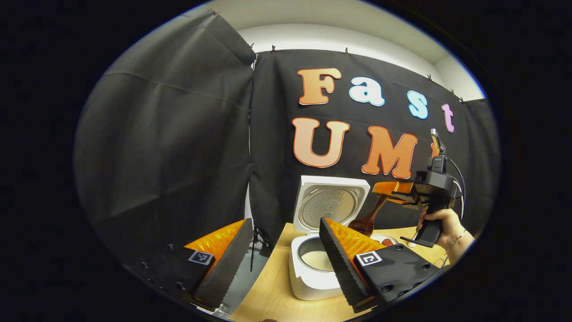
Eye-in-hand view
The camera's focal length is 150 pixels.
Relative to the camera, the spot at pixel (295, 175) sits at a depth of 90.1 centimeters.
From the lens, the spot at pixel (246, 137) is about 87.2 centimeters away.
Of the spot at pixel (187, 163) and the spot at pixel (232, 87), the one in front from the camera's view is the spot at pixel (187, 163).
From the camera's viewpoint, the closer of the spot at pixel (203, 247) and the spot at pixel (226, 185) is the spot at pixel (203, 247).
